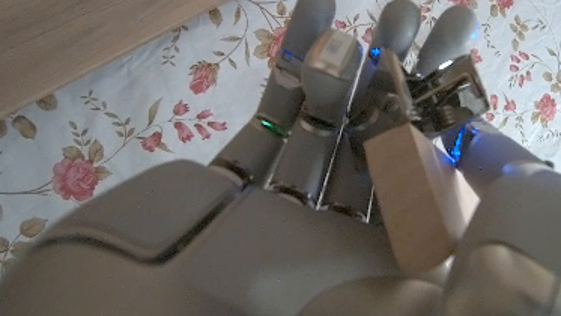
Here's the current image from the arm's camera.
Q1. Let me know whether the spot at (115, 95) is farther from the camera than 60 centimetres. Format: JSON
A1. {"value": false}

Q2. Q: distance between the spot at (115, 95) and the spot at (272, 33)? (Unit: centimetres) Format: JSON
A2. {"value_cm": 21.6}

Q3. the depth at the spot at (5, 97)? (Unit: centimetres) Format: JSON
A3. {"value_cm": 40.5}

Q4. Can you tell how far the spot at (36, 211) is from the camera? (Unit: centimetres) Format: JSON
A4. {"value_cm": 47.3}

